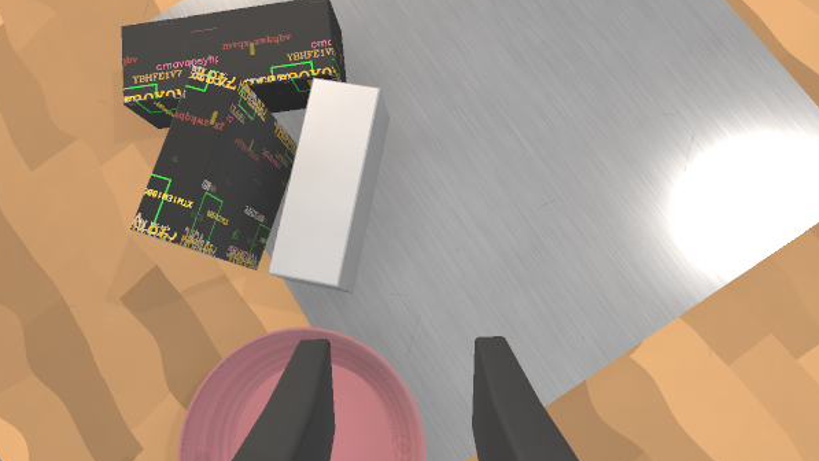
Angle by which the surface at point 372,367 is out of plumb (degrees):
33
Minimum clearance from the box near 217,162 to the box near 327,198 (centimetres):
1.2
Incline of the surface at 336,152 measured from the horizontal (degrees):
0
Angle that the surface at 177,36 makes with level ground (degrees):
0
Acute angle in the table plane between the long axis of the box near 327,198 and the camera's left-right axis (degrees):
79
